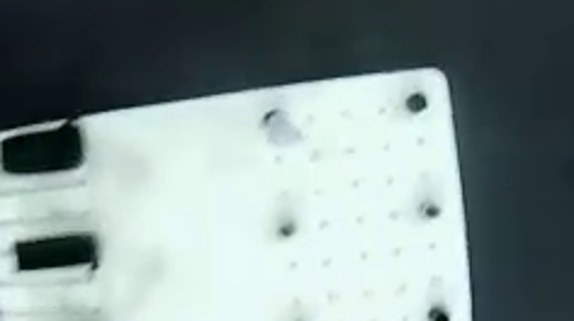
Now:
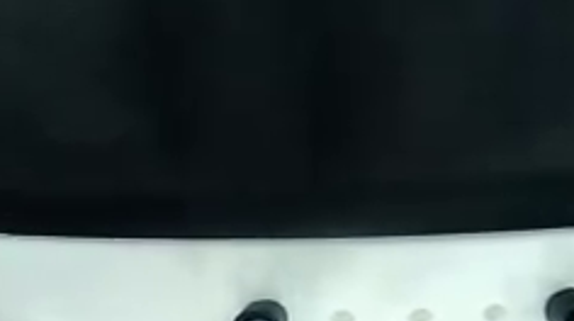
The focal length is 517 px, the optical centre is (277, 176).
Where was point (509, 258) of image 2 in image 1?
[385, 85]
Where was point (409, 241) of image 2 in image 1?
[338, 81]
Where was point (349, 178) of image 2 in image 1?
[308, 58]
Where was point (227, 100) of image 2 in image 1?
[249, 30]
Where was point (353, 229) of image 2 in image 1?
[313, 80]
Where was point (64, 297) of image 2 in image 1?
[172, 133]
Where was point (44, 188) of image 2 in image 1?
[154, 82]
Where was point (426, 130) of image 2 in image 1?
[341, 34]
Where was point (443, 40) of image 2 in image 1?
out of view
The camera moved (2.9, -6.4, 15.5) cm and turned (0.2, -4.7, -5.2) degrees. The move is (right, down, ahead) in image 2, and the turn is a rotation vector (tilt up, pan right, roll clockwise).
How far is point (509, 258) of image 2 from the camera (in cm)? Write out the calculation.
Same point in image 1: (385, 85)
Lens distortion: too large to triangulate
Estimated depth ~ 12.0 cm
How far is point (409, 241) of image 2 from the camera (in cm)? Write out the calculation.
Same point in image 1: (338, 81)
Lens distortion: small
Corrected for the turn = (338, 81) rotated by (-0.2, 4.7, 5.2) degrees = (390, 89)
Shift in y = 89 - 241 = -152 px
Pixels from centre = 89 - 176 = -87 px
Depth = (focal length * move down - pixels from centre * move ahead) / shift = (517 * (-6.4) - (-87) * 15.5) / (-152) = (-3308.8 - (-1348.5)) / (-152) = -1960.3 / (-152) = 12.9 cm
